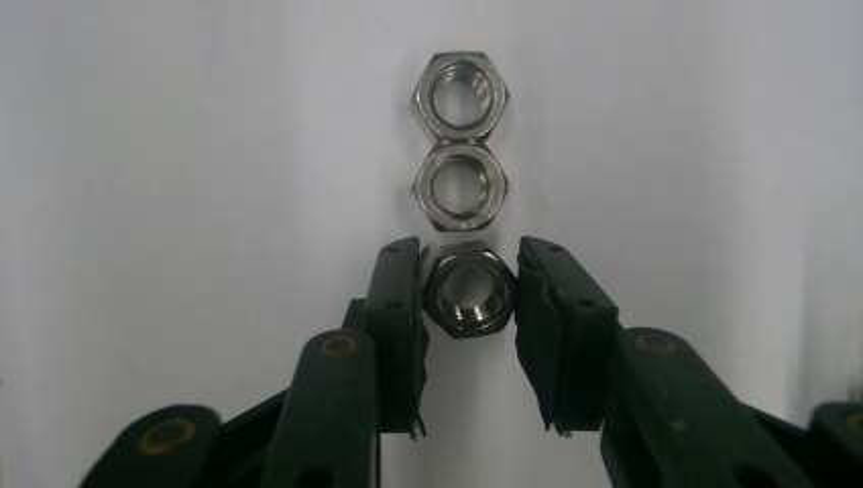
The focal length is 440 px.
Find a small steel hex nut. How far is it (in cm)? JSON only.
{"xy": [465, 68], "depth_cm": 10.5}
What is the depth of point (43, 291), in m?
0.12
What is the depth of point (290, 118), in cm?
11.4
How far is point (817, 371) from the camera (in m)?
0.13
